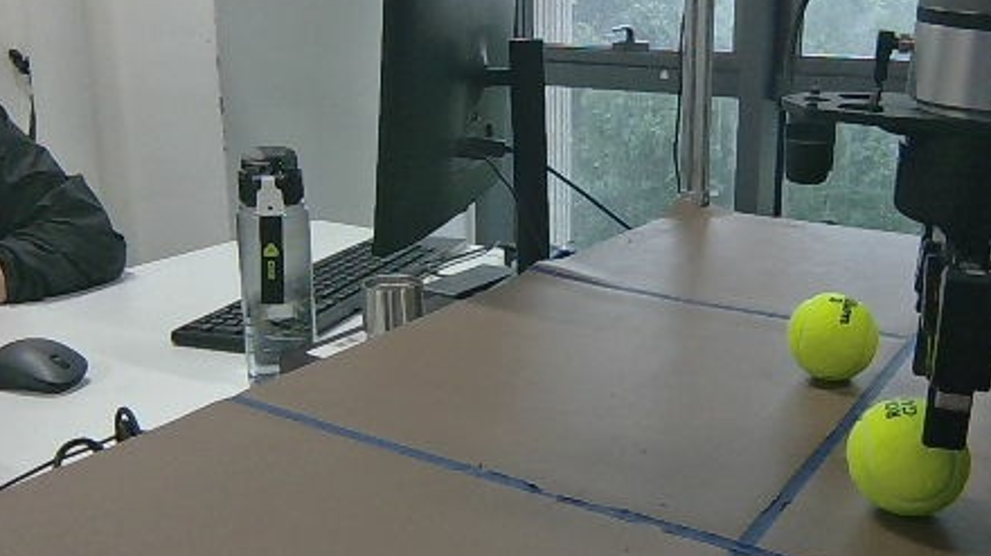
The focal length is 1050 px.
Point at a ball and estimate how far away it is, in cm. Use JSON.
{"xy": [911, 478], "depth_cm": 57.6}
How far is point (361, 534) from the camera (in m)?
0.573
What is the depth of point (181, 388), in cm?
104.7
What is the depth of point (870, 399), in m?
0.768
